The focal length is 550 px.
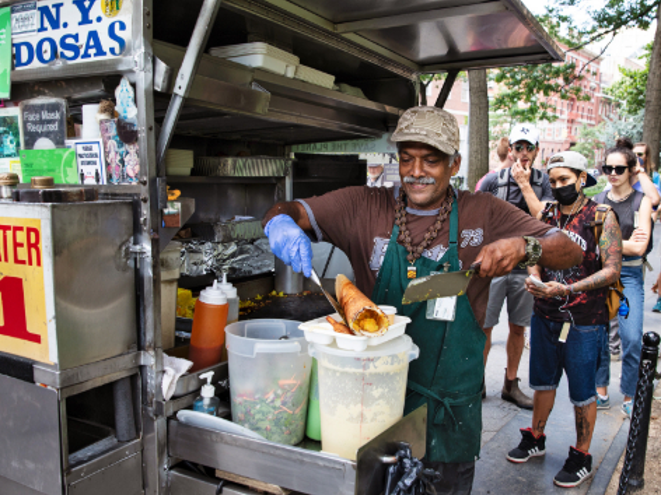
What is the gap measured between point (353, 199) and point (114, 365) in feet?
3.79

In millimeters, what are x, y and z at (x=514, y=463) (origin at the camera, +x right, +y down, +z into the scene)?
(1241, 1456, 3683)

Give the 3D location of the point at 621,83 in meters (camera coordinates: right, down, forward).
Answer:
(11.88, -6.72, 22.45)

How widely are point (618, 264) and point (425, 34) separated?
5.85ft

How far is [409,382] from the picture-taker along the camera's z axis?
225 cm

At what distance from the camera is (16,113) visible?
86.3 inches

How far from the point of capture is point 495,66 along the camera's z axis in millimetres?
3811

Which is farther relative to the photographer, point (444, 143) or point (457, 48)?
point (457, 48)

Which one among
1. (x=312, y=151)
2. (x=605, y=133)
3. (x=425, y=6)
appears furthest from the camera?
(x=605, y=133)

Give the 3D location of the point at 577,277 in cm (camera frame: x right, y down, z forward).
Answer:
(152, 19, 337)

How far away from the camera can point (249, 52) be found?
2.51 metres

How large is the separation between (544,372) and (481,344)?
1.43 meters

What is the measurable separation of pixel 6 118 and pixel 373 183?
287 centimetres

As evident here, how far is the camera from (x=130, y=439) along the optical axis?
1.98 meters

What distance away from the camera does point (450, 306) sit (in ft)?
7.04

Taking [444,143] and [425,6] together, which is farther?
[425,6]

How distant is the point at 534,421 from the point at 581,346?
2.32 feet

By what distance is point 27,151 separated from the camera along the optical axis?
85.6 inches

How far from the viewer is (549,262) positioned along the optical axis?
223 centimetres

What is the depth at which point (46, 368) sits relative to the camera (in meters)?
1.74

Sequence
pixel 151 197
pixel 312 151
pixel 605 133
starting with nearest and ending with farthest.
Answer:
pixel 151 197 < pixel 312 151 < pixel 605 133

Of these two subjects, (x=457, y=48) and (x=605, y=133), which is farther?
(x=605, y=133)

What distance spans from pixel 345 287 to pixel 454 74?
265 cm
